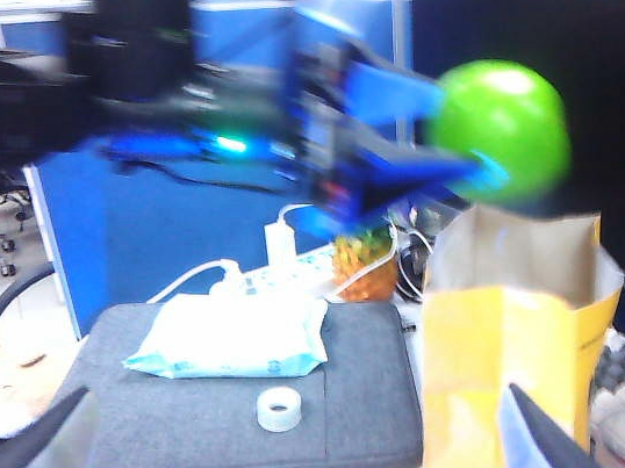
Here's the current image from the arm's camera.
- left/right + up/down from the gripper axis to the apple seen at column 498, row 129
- Right 8.8 centimeters, then down 4.3 centimeters.
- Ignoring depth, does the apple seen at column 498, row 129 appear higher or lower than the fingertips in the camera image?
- Higher.
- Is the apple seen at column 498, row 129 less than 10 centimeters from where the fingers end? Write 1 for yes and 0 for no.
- 0
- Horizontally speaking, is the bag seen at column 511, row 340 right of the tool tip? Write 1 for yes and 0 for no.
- 1
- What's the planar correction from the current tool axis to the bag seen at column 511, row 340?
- Right 9.7 centimeters, then down 14.6 centimeters.
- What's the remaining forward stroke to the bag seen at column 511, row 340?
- 14.7 centimeters.
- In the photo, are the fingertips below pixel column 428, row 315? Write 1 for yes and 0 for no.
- 1.
